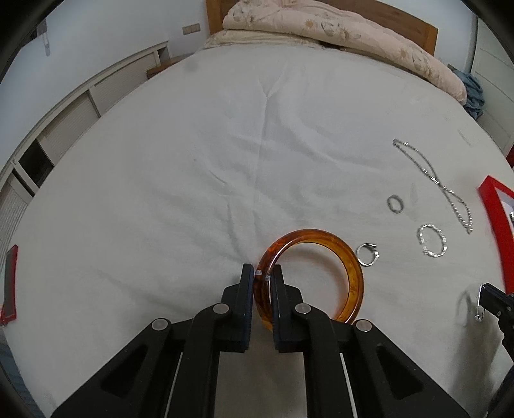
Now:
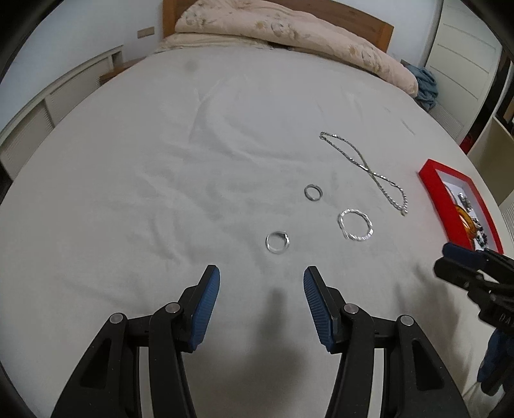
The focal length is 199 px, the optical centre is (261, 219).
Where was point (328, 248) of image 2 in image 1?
[410, 264]
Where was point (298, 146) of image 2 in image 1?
[376, 152]
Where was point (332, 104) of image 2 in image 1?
[397, 109]
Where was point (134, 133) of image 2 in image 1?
[198, 125]
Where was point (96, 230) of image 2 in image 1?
[155, 226]
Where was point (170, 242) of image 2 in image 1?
[250, 248]
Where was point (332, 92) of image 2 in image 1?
[394, 97]
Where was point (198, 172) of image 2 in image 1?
[279, 172]
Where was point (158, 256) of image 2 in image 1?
[235, 263]
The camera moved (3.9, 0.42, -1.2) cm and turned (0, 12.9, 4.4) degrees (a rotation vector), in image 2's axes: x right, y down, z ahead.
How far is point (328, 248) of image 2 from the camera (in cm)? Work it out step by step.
Match in image 1: (410, 264)
Lens distortion: too large to triangulate
Estimated depth: about 17.3 cm
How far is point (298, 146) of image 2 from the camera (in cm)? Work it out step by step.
Match in image 1: (376, 152)
Lens distortion: too large to triangulate
Estimated depth: about 25.4 cm
